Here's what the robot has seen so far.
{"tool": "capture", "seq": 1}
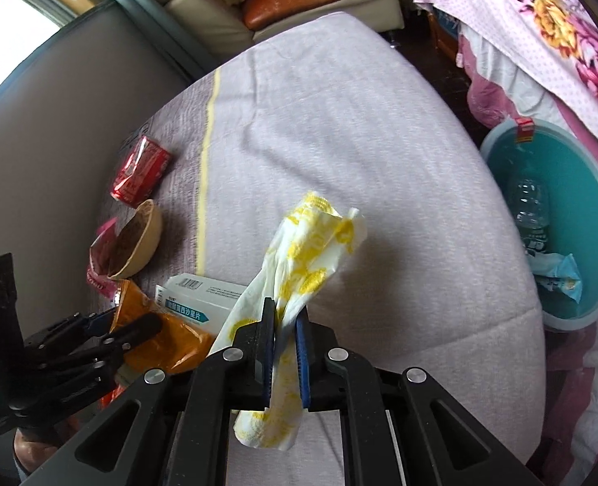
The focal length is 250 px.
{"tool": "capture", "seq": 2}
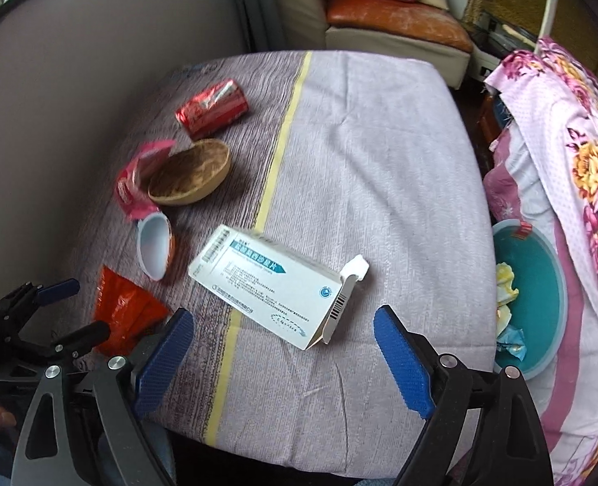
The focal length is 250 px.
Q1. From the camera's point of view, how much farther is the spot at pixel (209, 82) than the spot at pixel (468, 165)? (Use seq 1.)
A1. 20.7cm.

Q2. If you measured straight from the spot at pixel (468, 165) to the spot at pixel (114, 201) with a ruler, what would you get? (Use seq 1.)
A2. 51.6cm.

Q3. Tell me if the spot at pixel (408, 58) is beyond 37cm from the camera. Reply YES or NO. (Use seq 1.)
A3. YES.

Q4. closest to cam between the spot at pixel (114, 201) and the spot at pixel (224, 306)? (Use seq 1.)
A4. The spot at pixel (224, 306).

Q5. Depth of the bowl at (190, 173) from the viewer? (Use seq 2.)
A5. 29.0cm.

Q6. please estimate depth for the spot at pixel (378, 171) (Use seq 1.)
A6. 18.3cm.

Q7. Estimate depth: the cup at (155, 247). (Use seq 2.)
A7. 24.2cm.

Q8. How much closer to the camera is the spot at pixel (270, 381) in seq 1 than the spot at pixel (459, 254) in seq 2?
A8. 15.2cm.

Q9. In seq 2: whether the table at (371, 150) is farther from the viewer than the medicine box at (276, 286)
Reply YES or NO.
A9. YES.

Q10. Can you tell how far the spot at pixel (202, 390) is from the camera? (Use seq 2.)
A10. 19.6cm.

